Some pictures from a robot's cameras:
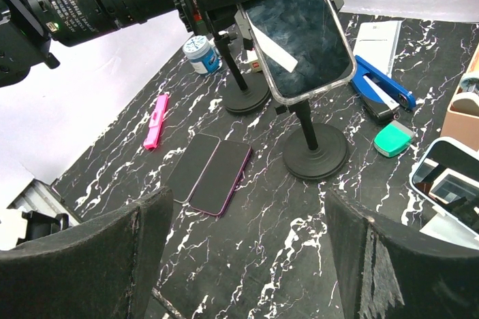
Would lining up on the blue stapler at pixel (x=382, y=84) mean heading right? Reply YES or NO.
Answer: YES
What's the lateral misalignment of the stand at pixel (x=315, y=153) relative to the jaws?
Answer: Estimate: 9.9 cm right.
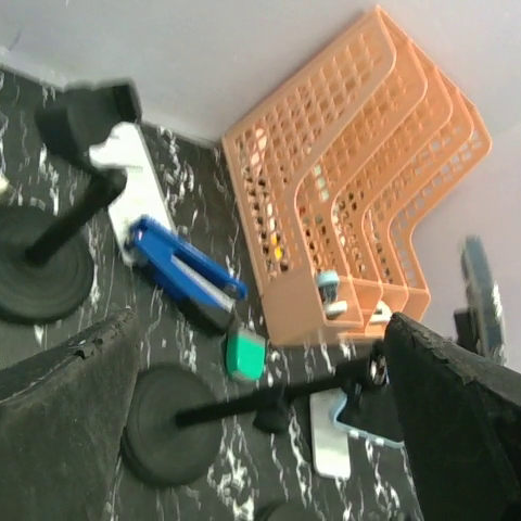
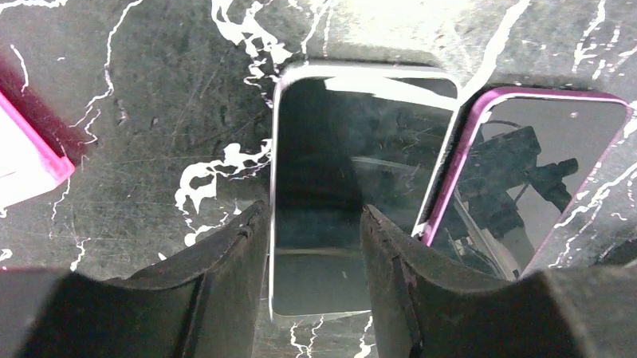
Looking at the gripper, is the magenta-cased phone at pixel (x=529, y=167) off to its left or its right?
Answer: Should be right.
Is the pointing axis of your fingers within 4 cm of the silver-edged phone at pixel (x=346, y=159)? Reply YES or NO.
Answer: YES
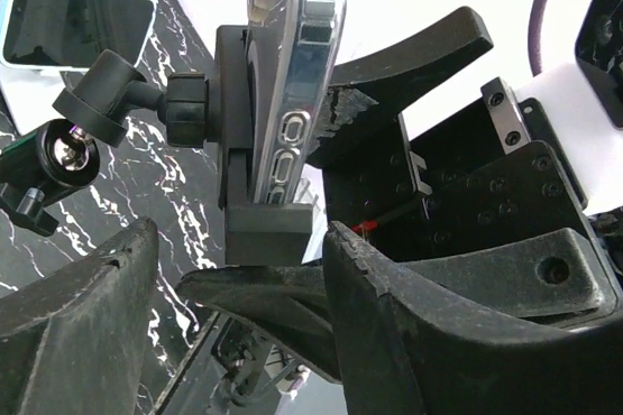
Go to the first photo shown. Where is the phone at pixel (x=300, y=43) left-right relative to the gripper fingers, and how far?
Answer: 4.2 cm right, approximately.
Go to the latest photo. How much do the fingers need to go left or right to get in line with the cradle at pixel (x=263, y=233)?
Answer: Should be 0.7 cm right.
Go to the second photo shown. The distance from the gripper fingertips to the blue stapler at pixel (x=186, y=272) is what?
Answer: Around 36.0 cm to the blue stapler at pixel (x=186, y=272).
